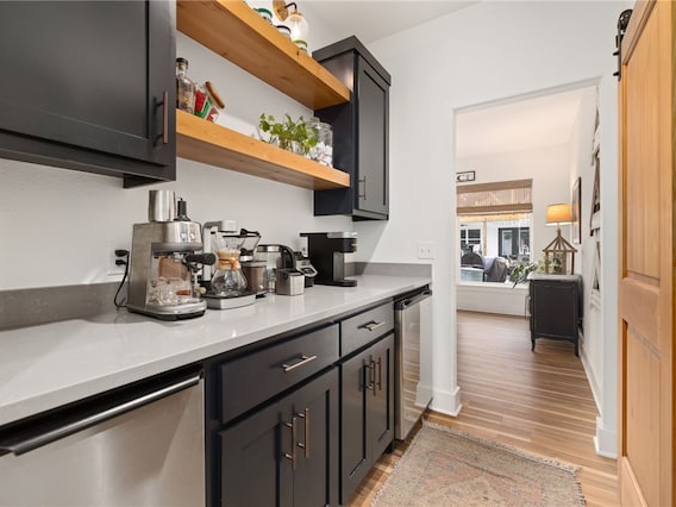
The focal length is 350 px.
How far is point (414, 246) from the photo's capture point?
2616mm

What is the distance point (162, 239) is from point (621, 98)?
1.95 m

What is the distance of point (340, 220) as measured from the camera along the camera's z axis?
2.71m

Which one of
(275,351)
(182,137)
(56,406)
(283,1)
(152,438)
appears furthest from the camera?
(283,1)

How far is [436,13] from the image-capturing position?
2.49 meters

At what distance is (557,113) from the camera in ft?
14.2

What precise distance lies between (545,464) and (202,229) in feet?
6.88

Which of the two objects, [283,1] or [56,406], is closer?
[56,406]

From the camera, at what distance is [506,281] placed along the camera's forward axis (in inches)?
240

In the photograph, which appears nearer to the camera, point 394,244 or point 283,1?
point 283,1

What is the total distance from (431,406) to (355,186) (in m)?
1.63

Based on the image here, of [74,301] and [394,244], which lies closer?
[74,301]

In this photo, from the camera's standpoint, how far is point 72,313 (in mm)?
1101

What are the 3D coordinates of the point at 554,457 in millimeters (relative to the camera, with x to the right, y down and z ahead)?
(1176, 1116, 1955)

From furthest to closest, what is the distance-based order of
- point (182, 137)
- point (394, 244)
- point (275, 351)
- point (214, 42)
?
point (394, 244) → point (214, 42) → point (182, 137) → point (275, 351)

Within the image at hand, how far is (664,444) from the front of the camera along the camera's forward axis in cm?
102

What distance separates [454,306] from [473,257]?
4.34 m

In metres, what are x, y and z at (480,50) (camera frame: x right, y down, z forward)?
(0.96, -1.38, 2.41)

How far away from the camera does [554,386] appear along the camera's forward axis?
2.92 m

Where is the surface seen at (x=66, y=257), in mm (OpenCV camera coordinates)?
(-893, 14, 1110)

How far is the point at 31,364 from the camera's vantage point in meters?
0.67

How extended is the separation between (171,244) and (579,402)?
297 cm

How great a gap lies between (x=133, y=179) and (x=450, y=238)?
1.96 metres
